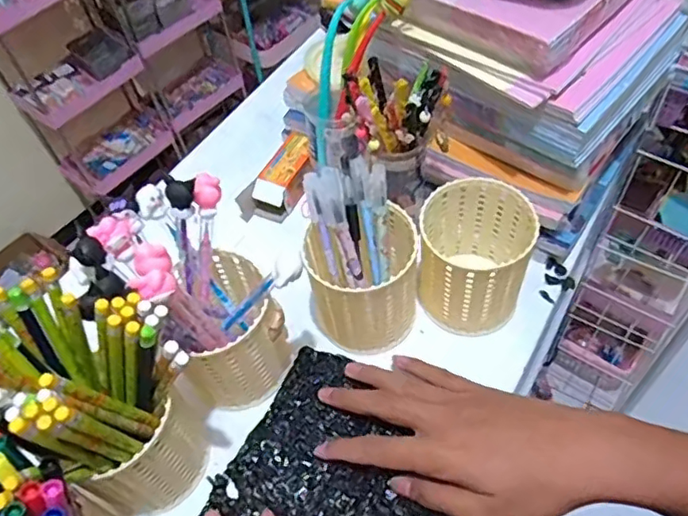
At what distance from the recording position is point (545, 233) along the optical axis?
0.495 metres

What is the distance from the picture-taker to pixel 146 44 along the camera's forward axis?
5.151 feet

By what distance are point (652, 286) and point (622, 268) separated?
79mm

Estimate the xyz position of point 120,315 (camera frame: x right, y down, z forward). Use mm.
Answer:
(-119, 31, 317)

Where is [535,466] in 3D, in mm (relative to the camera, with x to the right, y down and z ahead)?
(117, 127, 354)

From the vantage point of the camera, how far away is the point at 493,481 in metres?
0.359

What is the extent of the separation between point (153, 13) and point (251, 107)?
3.562ft

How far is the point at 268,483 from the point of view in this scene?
423 mm

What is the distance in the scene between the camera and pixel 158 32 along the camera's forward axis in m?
1.578

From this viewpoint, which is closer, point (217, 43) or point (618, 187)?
point (618, 187)

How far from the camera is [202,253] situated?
1.366 feet

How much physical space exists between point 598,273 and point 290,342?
41.67 inches

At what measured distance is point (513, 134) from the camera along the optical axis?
46.2 cm

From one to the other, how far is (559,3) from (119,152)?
4.971 feet

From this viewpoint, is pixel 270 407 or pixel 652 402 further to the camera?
pixel 652 402

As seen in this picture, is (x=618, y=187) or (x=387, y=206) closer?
(x=387, y=206)

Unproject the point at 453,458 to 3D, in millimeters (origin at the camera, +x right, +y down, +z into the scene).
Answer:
(70, 128, 372)

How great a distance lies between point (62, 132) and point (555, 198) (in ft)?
4.432

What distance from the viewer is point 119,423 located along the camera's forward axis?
0.342 m

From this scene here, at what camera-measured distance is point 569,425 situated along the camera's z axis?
35.6cm

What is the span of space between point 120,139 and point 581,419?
5.315 feet

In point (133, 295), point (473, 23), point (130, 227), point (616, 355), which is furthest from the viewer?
point (616, 355)

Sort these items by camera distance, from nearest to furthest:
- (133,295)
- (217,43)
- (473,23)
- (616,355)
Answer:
(133,295) < (473,23) < (616,355) < (217,43)
